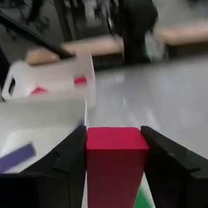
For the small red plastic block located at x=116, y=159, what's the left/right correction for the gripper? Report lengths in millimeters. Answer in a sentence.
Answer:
My estimate is 1 millimetre to the right.
